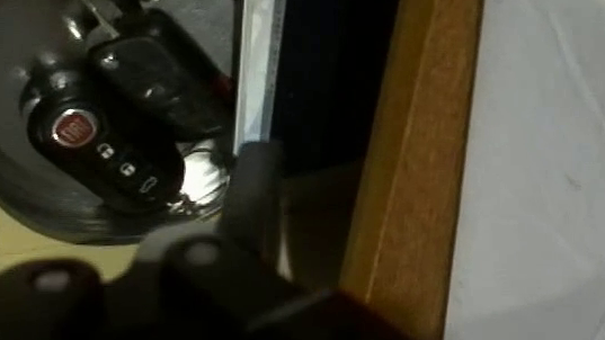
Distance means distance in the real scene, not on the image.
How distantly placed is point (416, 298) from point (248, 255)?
14.5cm

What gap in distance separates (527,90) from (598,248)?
1.54 inches

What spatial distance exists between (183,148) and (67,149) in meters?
0.046

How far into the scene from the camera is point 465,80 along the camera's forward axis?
213 mm

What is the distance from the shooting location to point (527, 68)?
0.621ft

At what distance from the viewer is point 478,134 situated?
0.711 feet

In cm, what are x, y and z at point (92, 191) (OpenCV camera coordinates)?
(-7.6, 0.7, 30.9)

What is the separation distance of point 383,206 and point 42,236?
0.157m

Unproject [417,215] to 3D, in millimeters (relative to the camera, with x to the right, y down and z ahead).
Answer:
(33, 13, 234)

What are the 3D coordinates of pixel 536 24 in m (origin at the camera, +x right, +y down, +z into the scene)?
(0.053, -0.033, 0.182)

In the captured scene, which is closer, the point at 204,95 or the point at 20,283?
the point at 20,283

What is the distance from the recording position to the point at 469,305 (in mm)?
247

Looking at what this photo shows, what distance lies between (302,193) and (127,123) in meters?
0.100

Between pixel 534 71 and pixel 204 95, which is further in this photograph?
pixel 204 95

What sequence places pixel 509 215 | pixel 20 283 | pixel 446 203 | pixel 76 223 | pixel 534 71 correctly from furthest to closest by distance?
pixel 76 223, pixel 446 203, pixel 509 215, pixel 534 71, pixel 20 283

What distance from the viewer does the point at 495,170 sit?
0.701 feet

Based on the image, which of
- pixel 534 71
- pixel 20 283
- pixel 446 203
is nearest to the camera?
pixel 20 283

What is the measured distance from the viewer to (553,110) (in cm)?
18.5

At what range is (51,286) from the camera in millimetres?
109

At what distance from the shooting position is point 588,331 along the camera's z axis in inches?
7.75

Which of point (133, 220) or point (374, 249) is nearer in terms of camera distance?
point (374, 249)

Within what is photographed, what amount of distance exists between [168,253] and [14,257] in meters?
0.226

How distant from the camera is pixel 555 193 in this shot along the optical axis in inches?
7.63
